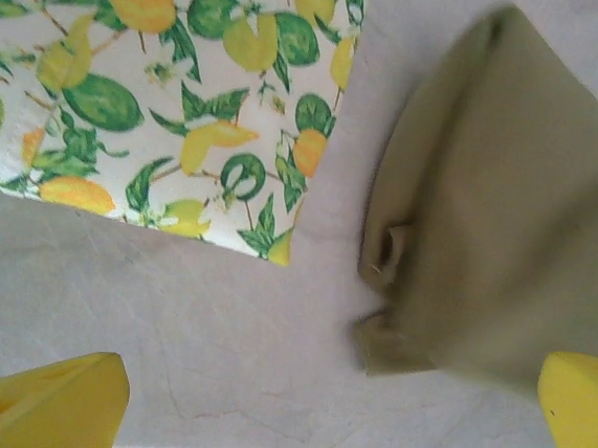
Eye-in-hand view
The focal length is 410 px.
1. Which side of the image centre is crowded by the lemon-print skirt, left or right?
Left.
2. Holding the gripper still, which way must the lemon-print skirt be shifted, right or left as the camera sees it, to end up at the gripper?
Right.
